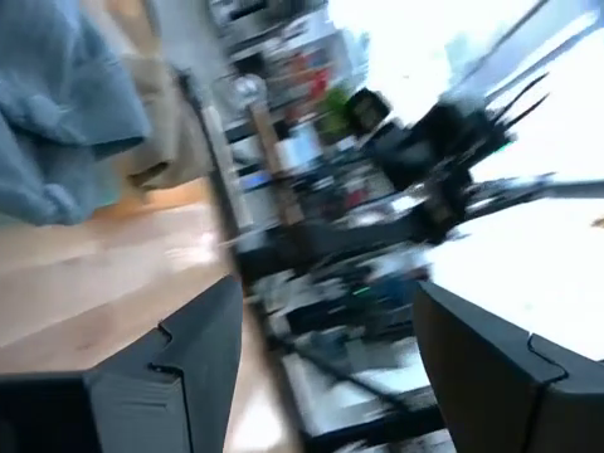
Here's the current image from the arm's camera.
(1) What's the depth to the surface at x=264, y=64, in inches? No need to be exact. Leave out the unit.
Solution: 176
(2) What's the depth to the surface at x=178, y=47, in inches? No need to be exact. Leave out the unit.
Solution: 140
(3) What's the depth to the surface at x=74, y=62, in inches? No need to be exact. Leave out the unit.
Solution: 9
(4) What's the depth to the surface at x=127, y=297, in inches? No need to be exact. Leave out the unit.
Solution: 15
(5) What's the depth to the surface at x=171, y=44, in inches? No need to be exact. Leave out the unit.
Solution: 136
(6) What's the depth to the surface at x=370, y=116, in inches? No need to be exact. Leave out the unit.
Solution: 19
